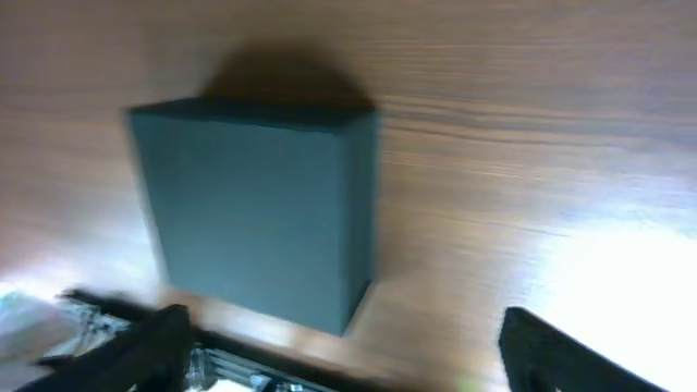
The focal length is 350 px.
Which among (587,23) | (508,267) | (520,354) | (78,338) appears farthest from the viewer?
(78,338)

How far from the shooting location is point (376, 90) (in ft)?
0.96

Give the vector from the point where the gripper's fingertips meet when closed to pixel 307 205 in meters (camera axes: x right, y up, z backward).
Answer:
(-0.027, 0.027, -0.166)

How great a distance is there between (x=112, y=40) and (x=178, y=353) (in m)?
0.41

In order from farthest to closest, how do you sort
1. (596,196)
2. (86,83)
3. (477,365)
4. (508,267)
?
(86,83) > (477,365) > (508,267) > (596,196)

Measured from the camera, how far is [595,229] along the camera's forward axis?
27.1 cm

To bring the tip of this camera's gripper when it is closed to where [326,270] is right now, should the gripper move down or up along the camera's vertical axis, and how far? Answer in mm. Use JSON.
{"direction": "down", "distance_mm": 25}

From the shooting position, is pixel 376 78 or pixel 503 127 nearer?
pixel 503 127

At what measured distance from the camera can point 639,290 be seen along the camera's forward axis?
10.88 inches

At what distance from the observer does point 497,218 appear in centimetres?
29.7

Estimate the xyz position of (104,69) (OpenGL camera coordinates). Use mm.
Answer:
(-276, 144, -400)

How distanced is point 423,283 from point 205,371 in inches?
15.09

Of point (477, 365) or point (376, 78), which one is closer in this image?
point (376, 78)

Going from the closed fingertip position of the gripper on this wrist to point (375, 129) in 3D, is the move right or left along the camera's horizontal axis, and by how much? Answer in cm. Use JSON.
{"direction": "right", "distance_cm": 2.5}

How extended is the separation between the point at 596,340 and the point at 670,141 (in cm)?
17.9

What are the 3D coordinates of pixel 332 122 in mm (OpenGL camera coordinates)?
(-9, 52, -254)

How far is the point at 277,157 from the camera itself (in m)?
0.25

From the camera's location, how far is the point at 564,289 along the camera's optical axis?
11.75 inches

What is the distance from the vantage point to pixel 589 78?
0.776 feet

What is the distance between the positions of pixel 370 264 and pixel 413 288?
4.9 centimetres

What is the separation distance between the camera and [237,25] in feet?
1.04

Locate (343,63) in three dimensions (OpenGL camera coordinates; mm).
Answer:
(-1, 110, -295)

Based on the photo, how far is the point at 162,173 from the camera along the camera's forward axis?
306mm

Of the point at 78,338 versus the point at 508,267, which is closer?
the point at 508,267

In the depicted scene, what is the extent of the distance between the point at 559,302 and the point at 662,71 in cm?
19.1

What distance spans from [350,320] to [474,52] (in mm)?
236

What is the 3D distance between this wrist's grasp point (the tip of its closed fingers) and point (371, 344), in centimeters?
34.4
